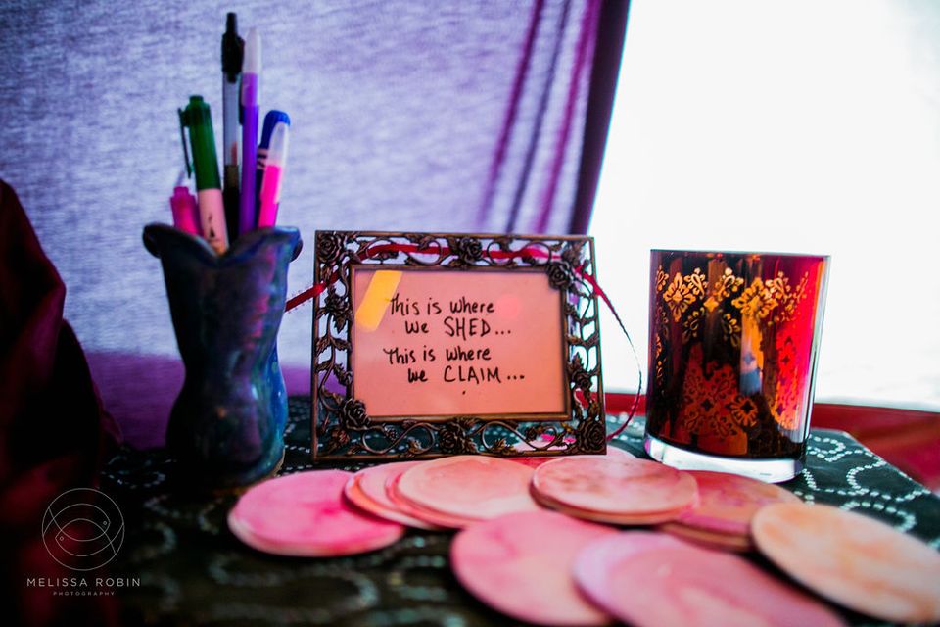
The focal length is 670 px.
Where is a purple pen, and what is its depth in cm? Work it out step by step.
Location: (250, 130)
Edges: (246, 232), (252, 28)
Apparent size = √((252 - 246)² + (232 - 28)²) = 204 px
Real size ≈ 9.0 cm
Distance from the camera = focal length × real size / apparent size = 670 × 9.0 / 204 = 29.6 cm
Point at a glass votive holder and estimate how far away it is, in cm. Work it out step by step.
Location: (732, 360)
Edges: (725, 471), (740, 254)
Apparent size = √((740 - 725)² + (471 - 254)²) = 218 px
Real size ≈ 10.4 cm
Distance from the camera = focal length × real size / apparent size = 670 × 10.4 / 218 = 32.0 cm
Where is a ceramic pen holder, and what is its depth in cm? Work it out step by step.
Location: (227, 352)
Edges: (225, 252), (229, 487)
Apparent size = √((229 - 225)² + (487 - 252)²) = 235 px
Real size ≈ 10.0 cm
Distance from the camera = focal length × real size / apparent size = 670 × 10.0 / 235 = 28.5 cm
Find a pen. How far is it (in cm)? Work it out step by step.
Location: (230, 119)
Edges: (230, 13), (230, 240)
Apparent size = 240 - 13 = 227 px
Real size ≈ 10.2 cm
Distance from the camera = focal length × real size / apparent size = 670 × 10.2 / 227 = 30.1 cm
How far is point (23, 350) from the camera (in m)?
0.30
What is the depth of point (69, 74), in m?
0.42
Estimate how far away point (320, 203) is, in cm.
45.0
